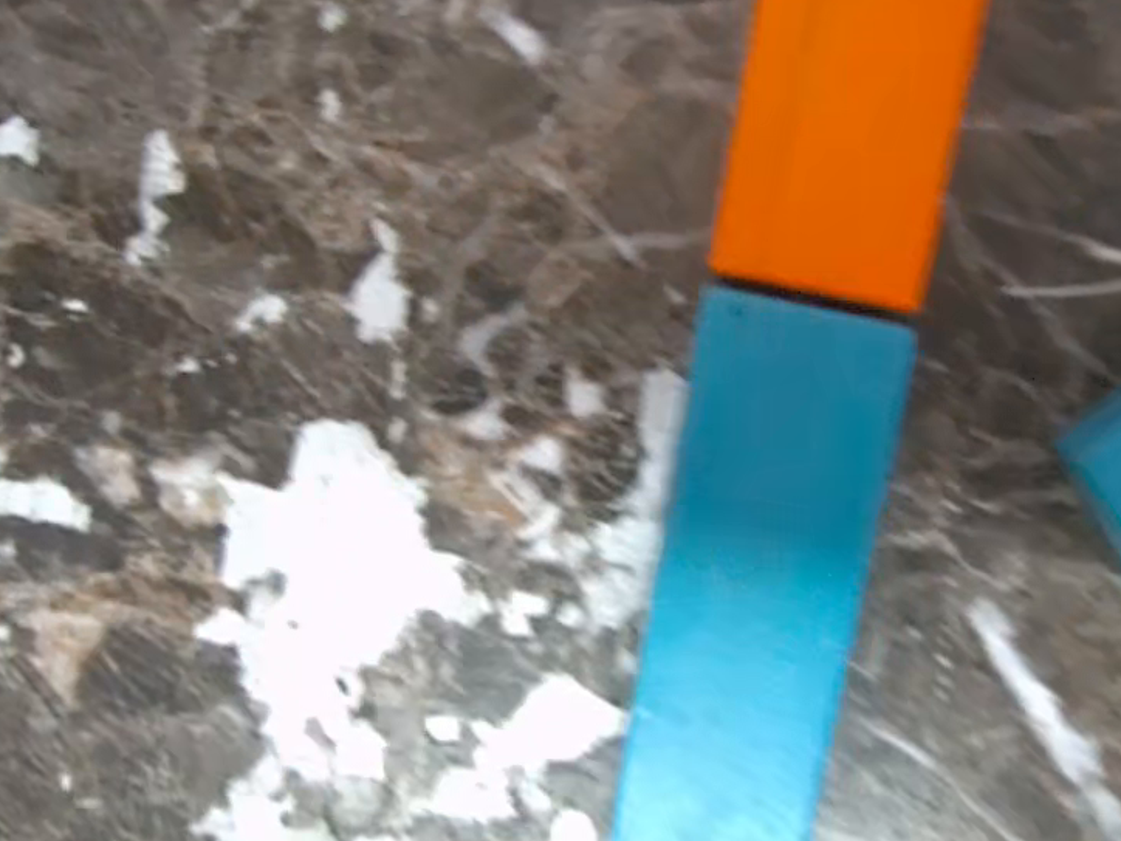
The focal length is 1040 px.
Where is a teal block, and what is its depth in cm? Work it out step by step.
Pixel: (798, 375)
Opposite edges: (650, 603), (852, 643)
Size in pixels = sqrt((852 - 650)^2 + (643 - 603)^2) = 206 px
Physical size: about 2.9 cm
Depth = focal length * physical size / size in pixels = 1040 * 2.9 / 206 = 14.6 cm
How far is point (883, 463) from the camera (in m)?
0.141
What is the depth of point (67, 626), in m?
0.170
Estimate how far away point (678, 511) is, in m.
0.144
